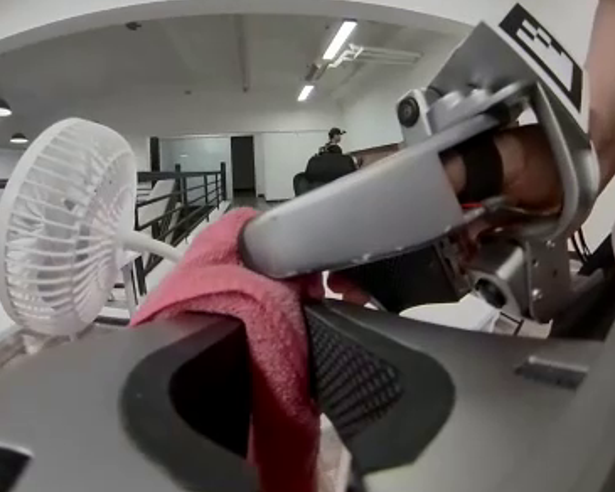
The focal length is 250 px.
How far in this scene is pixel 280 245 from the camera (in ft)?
0.28

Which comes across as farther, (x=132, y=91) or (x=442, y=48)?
(x=132, y=91)

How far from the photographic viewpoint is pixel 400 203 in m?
0.08

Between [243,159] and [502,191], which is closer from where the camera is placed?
[502,191]

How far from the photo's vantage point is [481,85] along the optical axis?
3.34 inches

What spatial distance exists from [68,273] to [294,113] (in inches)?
220.37

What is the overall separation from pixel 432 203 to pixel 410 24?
229.6 centimetres

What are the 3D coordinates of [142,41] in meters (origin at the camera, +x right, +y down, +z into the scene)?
(-2.568, -3.046, 2.540)

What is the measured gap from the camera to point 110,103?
3874 millimetres

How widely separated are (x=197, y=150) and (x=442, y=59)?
5016 mm

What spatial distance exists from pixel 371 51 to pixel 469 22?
6.301 ft

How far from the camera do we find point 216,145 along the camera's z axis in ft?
16.58

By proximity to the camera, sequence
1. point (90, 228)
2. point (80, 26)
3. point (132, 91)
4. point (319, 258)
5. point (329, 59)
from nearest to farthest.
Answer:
point (319, 258) < point (90, 228) < point (80, 26) < point (329, 59) < point (132, 91)

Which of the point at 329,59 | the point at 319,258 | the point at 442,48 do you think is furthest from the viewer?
the point at 329,59

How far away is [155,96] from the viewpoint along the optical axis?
408.8 centimetres

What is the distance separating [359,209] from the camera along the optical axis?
0.08 m

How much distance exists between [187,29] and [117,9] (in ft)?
8.32

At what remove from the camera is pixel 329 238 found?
0.263 feet

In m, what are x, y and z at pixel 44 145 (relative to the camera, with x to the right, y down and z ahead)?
(-0.129, -0.040, 0.079)

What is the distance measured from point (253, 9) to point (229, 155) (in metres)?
4.24

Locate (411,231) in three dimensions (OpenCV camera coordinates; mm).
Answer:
(32, -3, 78)

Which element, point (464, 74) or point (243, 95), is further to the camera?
point (243, 95)

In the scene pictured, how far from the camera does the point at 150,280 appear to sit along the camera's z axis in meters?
1.88
